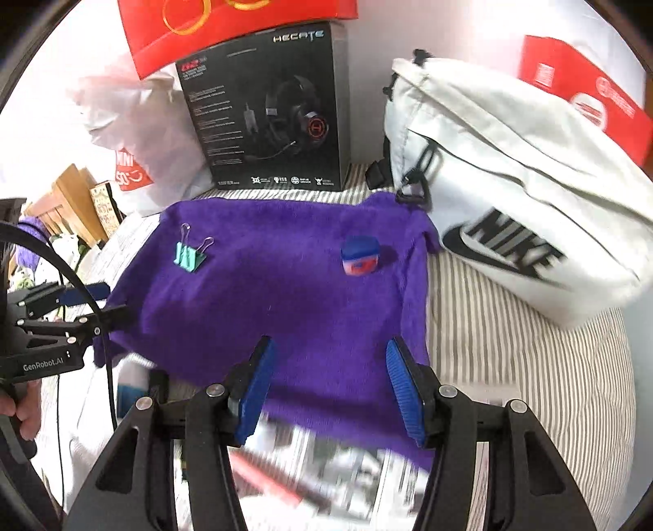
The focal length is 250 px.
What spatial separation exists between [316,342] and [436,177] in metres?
0.178

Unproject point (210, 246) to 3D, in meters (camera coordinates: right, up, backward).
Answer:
(-0.152, 0.039, -0.287)

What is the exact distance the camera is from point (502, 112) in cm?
14.4

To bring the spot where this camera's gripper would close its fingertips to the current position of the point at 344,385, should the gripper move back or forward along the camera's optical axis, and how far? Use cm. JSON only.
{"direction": "forward", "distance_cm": 5.5}

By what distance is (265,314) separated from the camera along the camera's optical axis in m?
0.227

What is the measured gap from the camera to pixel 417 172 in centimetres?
20.0

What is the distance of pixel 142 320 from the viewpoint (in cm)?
23.0

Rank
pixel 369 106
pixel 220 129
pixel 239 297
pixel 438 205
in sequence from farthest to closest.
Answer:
pixel 369 106 > pixel 220 129 > pixel 239 297 > pixel 438 205

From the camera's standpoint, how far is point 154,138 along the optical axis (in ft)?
0.786

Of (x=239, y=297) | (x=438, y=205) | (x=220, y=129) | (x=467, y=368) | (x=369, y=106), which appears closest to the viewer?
(x=467, y=368)

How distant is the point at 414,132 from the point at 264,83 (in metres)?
0.181

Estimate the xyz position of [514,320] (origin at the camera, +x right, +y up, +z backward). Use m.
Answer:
(0.187, -0.044, -0.206)

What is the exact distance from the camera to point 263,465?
15.1cm

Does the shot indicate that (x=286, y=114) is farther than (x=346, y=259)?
Yes

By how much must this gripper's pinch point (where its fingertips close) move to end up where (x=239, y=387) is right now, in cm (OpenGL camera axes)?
(-3.2, 0.0, 5.4)

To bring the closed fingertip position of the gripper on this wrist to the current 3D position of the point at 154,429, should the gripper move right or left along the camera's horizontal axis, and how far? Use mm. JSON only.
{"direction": "left", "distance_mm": 54}

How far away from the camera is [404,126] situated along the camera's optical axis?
0.192 meters

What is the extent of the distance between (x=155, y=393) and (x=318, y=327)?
172 mm

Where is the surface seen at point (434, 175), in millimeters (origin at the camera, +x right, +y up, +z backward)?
(90, 91, -196)

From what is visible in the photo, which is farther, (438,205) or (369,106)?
(369,106)

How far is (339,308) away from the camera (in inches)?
8.89

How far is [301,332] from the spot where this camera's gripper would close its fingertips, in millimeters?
91

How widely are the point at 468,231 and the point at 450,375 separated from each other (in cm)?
13.0

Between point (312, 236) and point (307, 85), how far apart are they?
0.178 metres

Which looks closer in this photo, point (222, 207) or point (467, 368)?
point (467, 368)

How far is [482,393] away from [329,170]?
1.014ft

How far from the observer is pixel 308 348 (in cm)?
20.5
